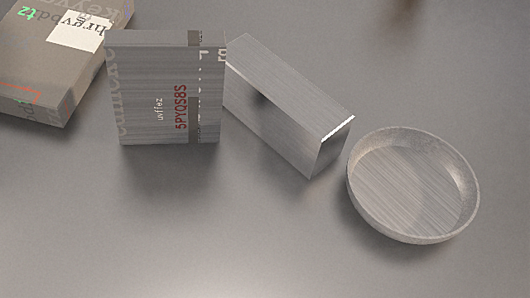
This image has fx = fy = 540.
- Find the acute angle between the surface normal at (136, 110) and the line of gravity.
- 90°
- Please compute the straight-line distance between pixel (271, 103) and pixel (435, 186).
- 0.085 m
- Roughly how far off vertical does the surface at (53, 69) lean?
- 90°
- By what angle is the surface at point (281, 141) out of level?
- 90°
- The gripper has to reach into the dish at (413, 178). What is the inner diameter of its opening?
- 0.057 m
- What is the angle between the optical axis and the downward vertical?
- 37°
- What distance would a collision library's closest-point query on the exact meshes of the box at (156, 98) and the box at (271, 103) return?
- 0.011 m
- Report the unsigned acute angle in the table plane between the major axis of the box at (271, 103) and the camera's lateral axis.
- 45°
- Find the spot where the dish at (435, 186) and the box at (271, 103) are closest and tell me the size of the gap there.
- 0.005 m
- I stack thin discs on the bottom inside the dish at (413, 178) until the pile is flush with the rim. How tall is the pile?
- 0.010 m
